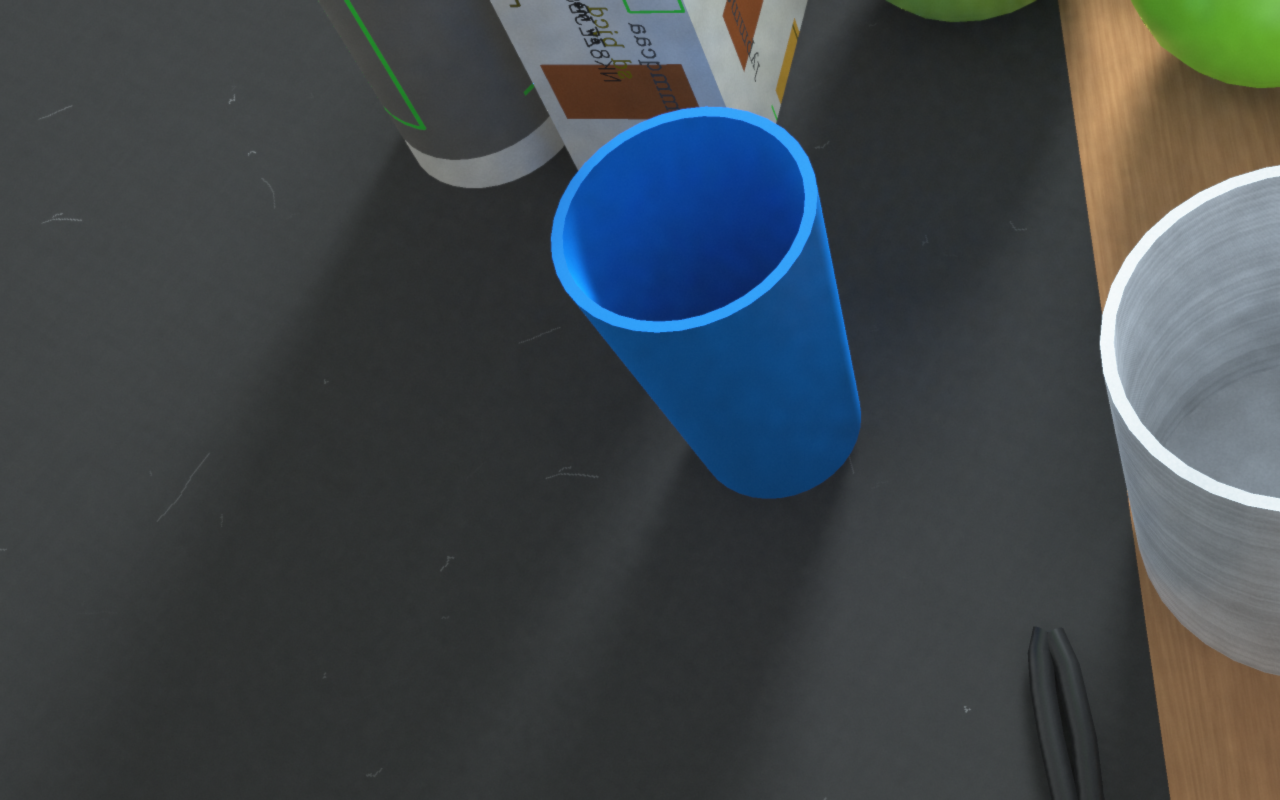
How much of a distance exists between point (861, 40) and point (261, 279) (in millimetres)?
208

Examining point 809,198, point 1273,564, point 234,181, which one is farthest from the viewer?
point 234,181

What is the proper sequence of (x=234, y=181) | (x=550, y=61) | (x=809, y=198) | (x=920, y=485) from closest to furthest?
(x=809, y=198) → (x=920, y=485) → (x=550, y=61) → (x=234, y=181)

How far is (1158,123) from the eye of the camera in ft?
1.954

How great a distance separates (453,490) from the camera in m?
0.601

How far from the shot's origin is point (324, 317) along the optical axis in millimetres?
651

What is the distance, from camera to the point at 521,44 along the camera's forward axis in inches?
23.26

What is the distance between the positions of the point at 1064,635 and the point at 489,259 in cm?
22.5

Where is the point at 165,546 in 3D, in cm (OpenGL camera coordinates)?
(-14.4, -4.4, -62.2)

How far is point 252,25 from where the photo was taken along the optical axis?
0.733 m

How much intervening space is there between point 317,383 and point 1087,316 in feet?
0.772

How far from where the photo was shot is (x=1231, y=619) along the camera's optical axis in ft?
1.592

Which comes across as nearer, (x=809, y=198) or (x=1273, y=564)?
(x=1273, y=564)

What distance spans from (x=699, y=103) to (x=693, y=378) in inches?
4.82

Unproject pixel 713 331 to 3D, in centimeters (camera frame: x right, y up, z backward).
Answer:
(1.7, 1.6, -48.3)

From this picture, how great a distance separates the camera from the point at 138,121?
724 millimetres

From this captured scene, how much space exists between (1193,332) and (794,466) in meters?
0.110

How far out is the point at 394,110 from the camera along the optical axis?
0.639m

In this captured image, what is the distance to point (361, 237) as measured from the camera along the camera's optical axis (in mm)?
664

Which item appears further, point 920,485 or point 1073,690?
point 920,485

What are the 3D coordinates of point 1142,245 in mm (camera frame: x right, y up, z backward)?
(116, 36, -472)

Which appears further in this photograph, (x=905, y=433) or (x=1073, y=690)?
(x=905, y=433)

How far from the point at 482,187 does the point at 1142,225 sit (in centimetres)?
21.0
